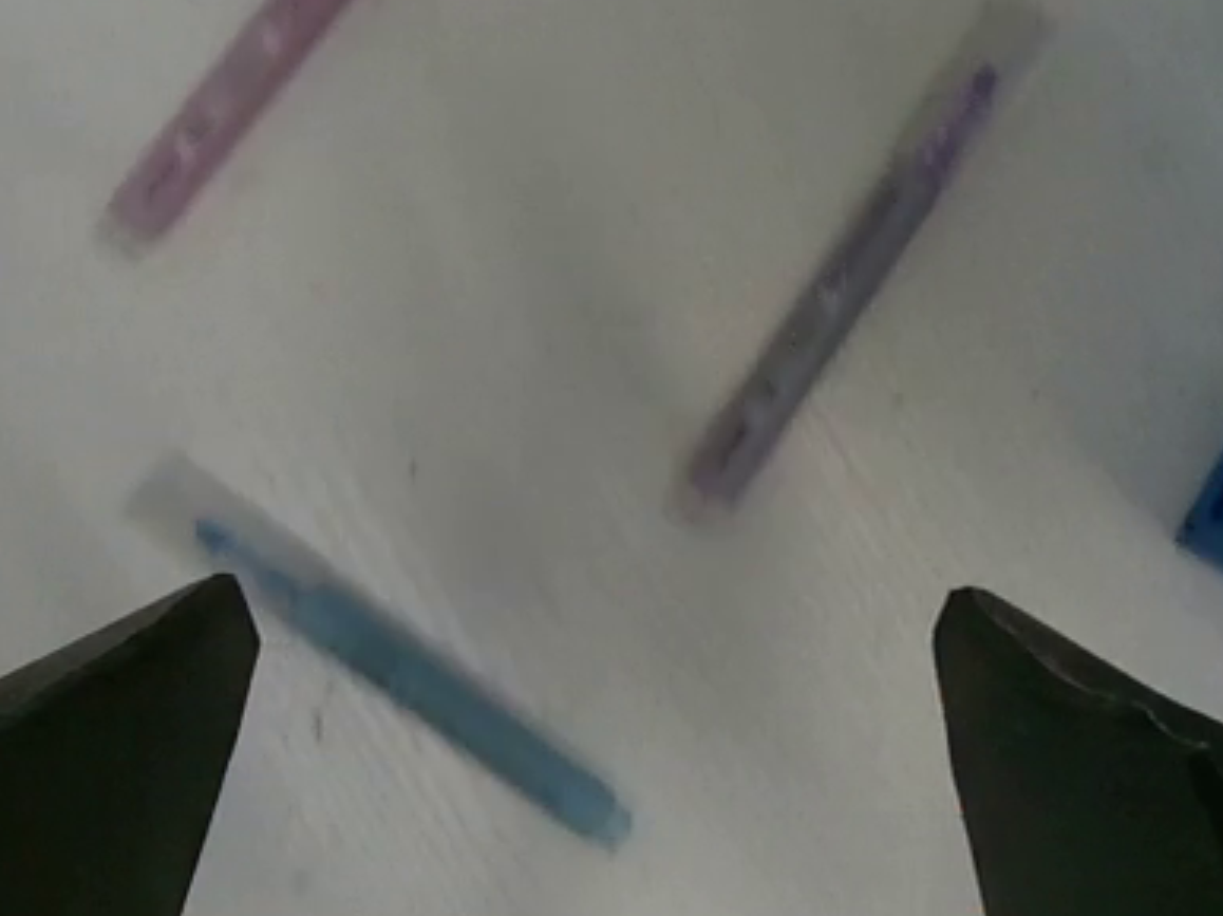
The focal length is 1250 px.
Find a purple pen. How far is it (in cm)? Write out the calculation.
Position in the image: (746, 432)
Endpoints: (695, 508), (1029, 4)
Apparent size = √((1029 − 695)² + (508 − 4)²) = 605 px
True size ≈ 12.1 cm
Distance from the camera = focal length × true size / apparent size = 1250 × 12.1 / 605 = 25.0 cm
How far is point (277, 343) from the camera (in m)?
0.251
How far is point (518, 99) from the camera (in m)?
0.248
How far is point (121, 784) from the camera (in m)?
0.115
